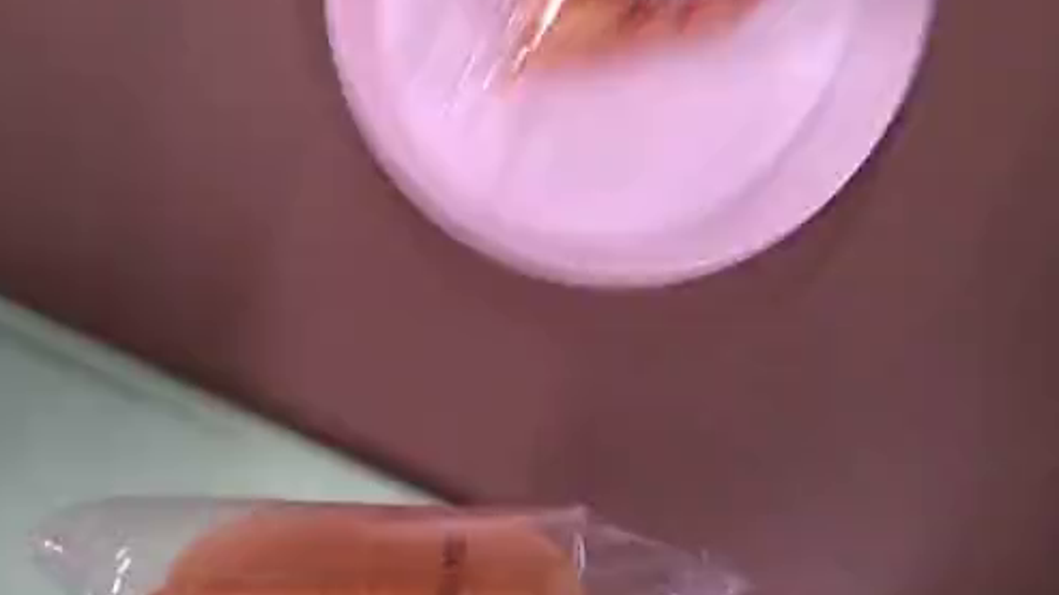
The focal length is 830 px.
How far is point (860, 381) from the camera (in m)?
0.284
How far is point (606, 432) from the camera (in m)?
0.286
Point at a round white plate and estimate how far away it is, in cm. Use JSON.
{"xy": [654, 164], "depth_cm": 27.5}
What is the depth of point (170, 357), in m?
0.283
